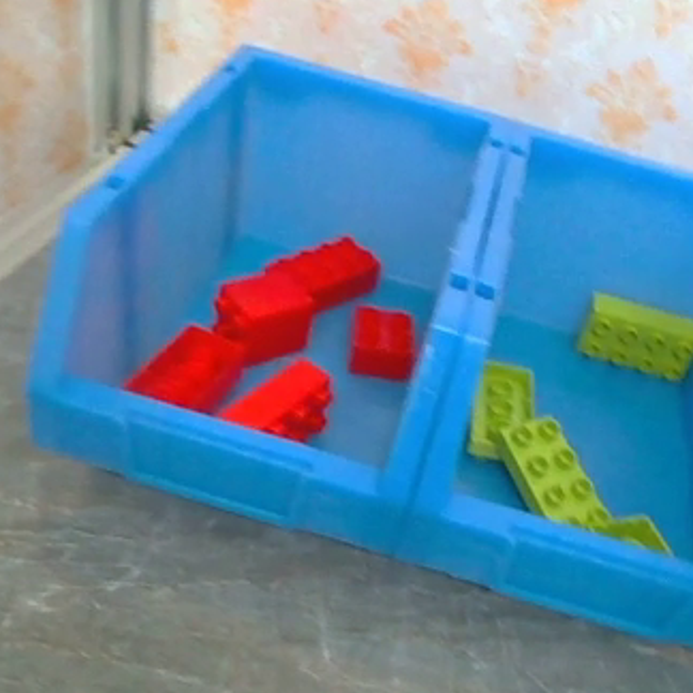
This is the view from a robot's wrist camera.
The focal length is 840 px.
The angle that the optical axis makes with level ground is 38 degrees.
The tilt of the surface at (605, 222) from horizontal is 88 degrees.
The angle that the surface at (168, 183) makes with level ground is 88 degrees.
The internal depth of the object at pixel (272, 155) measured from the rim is 10.9 cm.
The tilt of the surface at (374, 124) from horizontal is 87 degrees.
